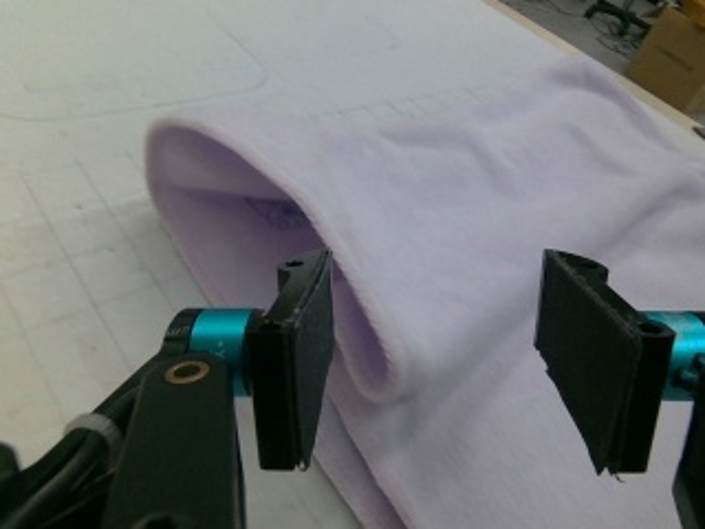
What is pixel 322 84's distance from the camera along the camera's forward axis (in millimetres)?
299

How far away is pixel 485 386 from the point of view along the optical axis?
0.558 ft

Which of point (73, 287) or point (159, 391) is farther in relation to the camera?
point (73, 287)

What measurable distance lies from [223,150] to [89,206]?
61 mm

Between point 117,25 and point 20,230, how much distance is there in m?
0.171

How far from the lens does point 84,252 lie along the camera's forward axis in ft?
0.578

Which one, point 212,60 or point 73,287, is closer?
point 73,287

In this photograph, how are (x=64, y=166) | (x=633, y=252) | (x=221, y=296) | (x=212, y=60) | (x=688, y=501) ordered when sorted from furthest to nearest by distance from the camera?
(x=212, y=60), (x=633, y=252), (x=64, y=166), (x=221, y=296), (x=688, y=501)

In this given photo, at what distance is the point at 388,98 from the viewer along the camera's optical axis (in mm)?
308

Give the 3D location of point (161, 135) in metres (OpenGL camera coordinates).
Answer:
(-0.066, 0.045, -0.171)

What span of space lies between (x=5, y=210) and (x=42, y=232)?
17mm

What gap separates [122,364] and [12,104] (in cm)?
14.6

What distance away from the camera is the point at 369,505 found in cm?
13.8

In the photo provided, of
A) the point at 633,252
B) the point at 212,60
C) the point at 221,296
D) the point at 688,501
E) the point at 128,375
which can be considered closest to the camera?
the point at 688,501

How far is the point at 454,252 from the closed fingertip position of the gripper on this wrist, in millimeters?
89

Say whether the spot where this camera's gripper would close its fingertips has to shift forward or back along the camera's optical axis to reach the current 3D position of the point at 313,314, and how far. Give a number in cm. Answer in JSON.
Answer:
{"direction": "back", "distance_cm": 2.8}

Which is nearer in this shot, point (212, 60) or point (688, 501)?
point (688, 501)

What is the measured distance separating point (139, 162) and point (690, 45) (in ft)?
9.492

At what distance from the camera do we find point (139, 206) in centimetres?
19.6

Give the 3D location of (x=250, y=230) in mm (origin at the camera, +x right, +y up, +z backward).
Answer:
(-39, 13, -188)

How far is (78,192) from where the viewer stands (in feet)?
0.638

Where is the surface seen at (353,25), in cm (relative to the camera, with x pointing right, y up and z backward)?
(0.2, 18.8, -37.6)

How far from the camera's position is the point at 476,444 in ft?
0.505

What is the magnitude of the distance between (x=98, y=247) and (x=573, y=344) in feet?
0.534

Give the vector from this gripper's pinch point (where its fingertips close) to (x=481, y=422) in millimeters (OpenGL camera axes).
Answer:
(26, -47, -49)

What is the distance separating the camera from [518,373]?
0.177 meters

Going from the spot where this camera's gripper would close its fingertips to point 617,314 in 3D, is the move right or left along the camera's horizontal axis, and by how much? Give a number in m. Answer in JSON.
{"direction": "right", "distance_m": 0.024}
